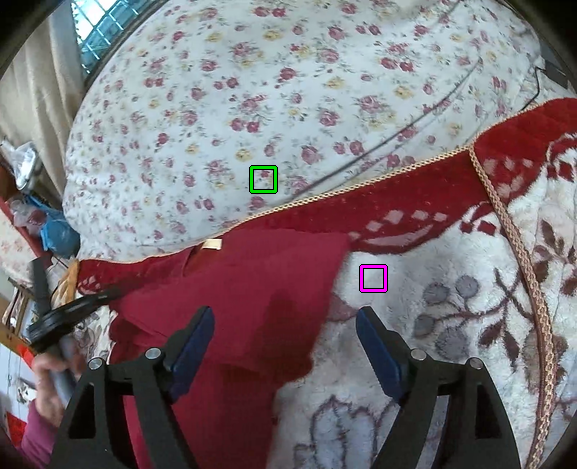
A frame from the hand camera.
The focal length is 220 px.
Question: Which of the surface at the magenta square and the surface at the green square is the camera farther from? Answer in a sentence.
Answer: Of the pair the surface at the magenta square and the surface at the green square, the one farther out is the surface at the green square.

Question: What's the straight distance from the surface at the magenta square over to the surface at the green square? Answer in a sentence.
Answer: The segment joining the surface at the magenta square and the surface at the green square has a length of 8.7 inches.

